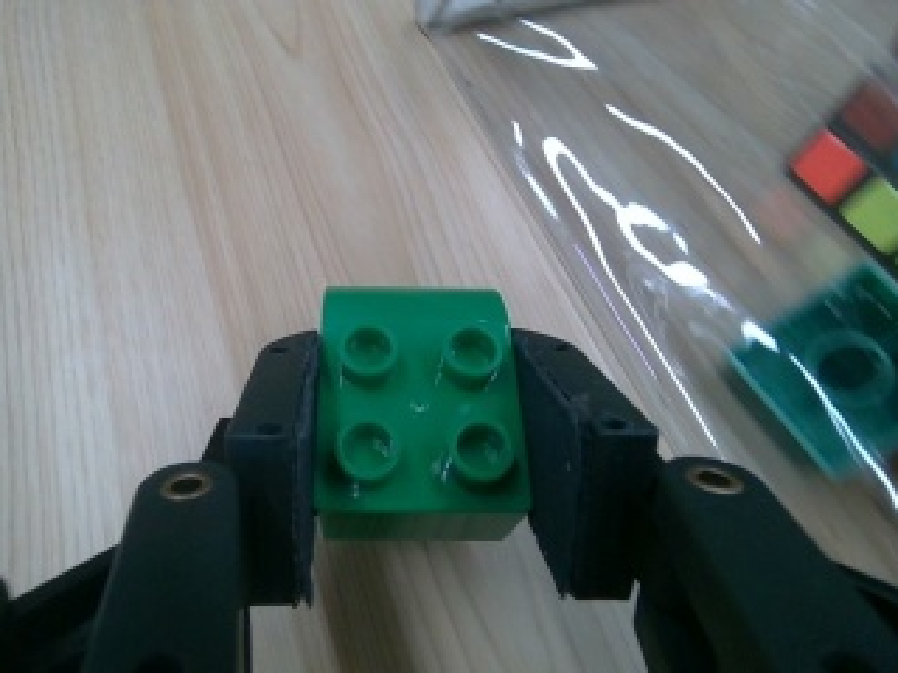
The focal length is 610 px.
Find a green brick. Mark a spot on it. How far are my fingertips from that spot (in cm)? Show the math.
Where the fingertips would meet: pixel (412, 372), depth ≈ 11.2 cm
Green brick: pixel (419, 447), depth ≈ 8.6 cm
Forward = object depth - fingertip depth = 8.6 - 11.2 = -2.6 cm
Right of the fingertips ≈ -0.1 cm
Down from the fingertips ≈ 0.9 cm
Straight-line distance = sqrt(forward^2 + right^2 + down^2) = sqrt((-2.6)^2 + (-0.1)^2 + 0.9^2) = 2.8 cm
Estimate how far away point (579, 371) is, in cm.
8.3
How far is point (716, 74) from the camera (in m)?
0.195
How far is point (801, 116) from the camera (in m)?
0.187
